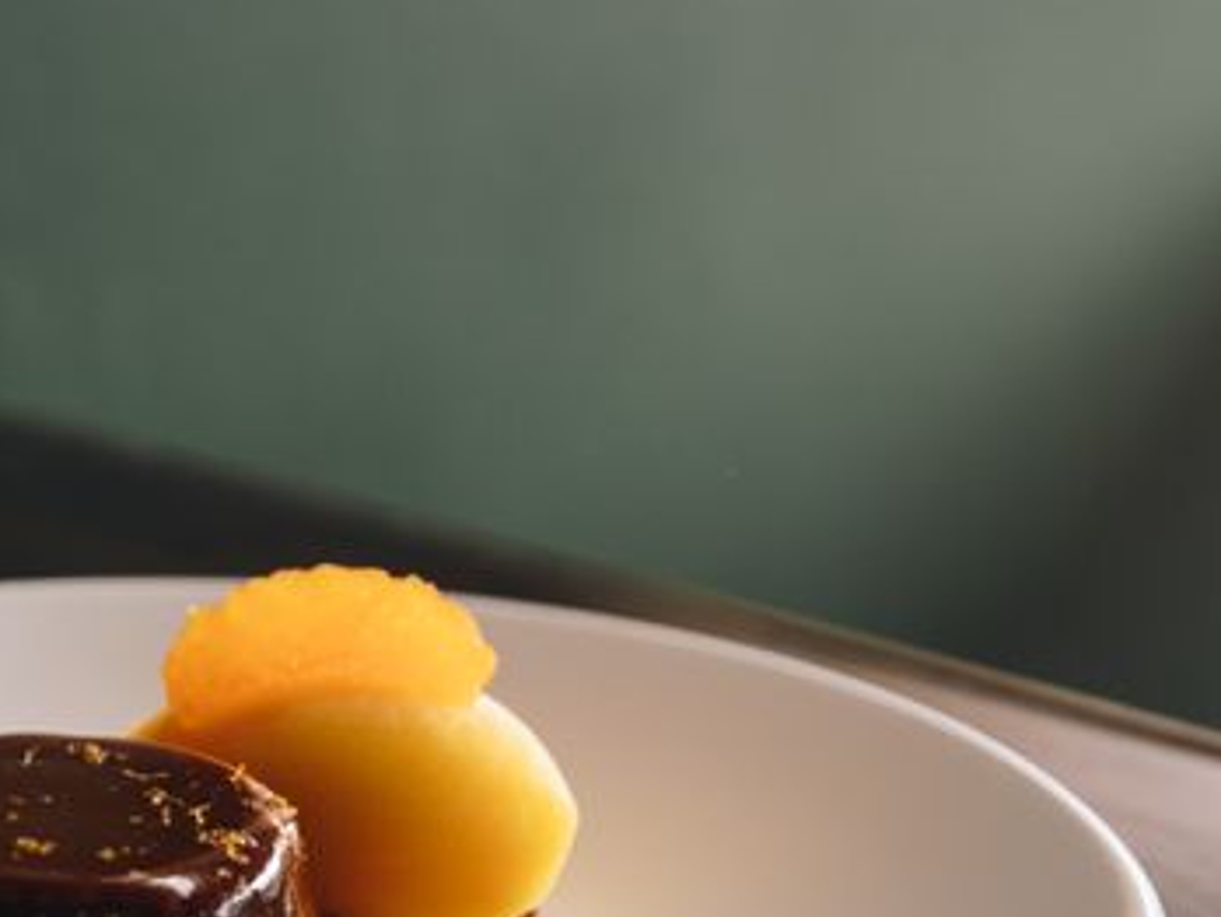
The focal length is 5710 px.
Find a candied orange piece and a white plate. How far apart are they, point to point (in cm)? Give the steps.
Candied orange piece: pixel (320, 645), depth ~ 80.2 cm
White plate: pixel (690, 862), depth ~ 82.9 cm
Offset in the image plane ~ 6.2 cm
Depth offset = 82.9 - 80.2 = 2.7 cm
Distance = sqrt(offset in the image plane**2 + depth offset**2) = sqrt(6.2**2 + 2.7**2) = 6.8 cm
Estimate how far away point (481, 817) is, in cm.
79.9
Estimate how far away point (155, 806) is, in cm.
75.6
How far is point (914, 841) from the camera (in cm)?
81.3
